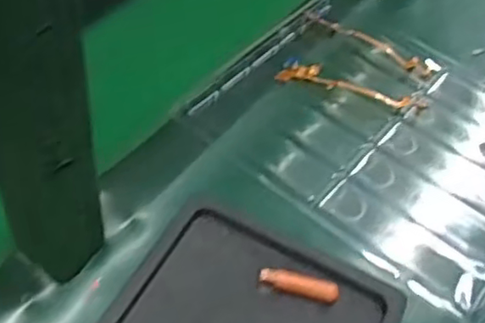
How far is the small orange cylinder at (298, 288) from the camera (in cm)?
40.9
